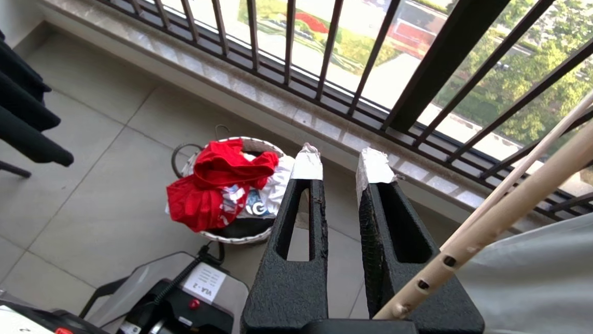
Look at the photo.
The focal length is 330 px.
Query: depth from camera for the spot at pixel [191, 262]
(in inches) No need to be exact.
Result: 43 inches
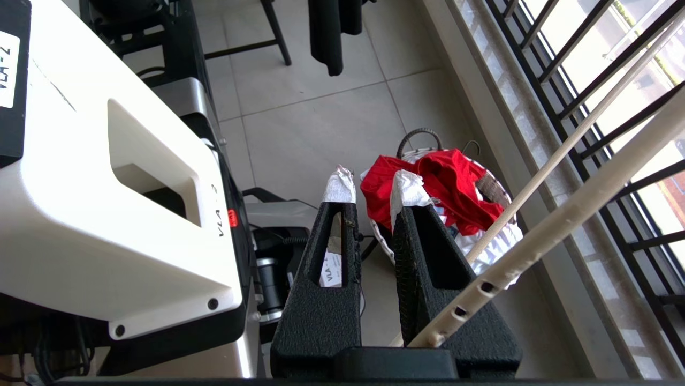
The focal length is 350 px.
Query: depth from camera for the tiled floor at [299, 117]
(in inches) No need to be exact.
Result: 55 inches
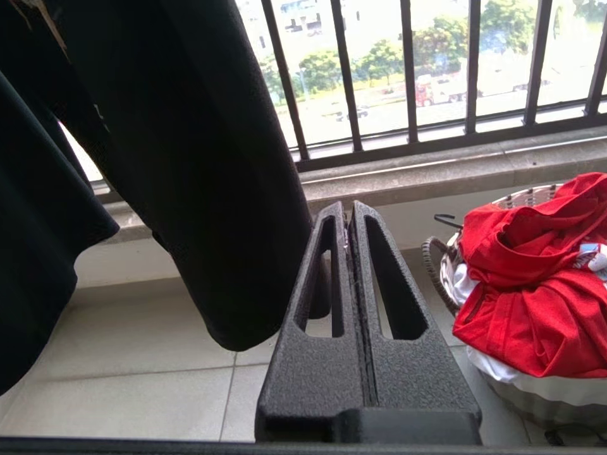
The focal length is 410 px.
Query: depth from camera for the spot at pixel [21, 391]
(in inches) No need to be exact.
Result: 44 inches
